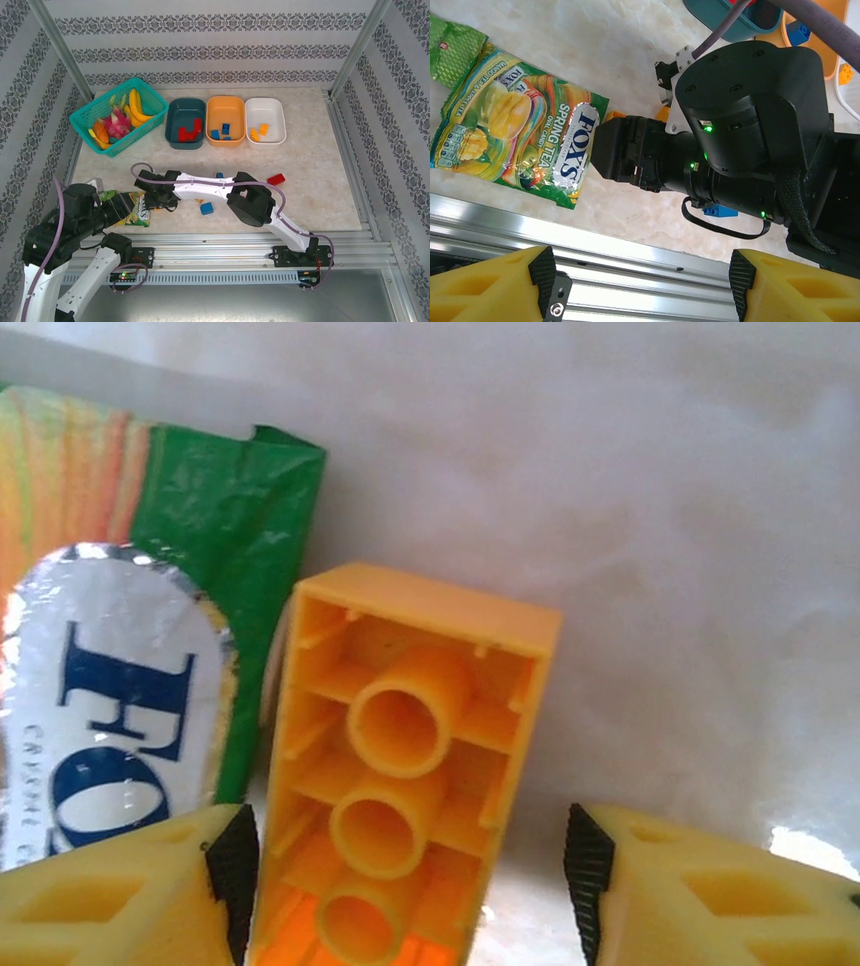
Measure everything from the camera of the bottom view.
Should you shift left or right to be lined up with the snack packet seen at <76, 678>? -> left
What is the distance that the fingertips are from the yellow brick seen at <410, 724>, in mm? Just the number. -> 23
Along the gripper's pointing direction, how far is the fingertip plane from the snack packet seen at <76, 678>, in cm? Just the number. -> 0.7
